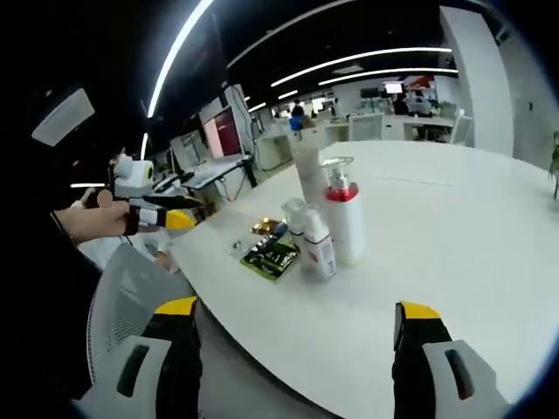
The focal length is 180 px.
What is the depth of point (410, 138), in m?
2.047
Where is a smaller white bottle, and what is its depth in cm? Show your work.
Location: (317, 233)
Edges: (306, 245), (331, 240)
Size in pixels = sqrt((331 - 306)^2 + (245 - 240)^2) = 25 px
Actual size: about 3.3 cm
Depth = focal length * actual size / size in pixels = 180 * 3.3 / 25 = 23.8 cm
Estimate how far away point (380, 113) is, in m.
1.540
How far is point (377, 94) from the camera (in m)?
3.978
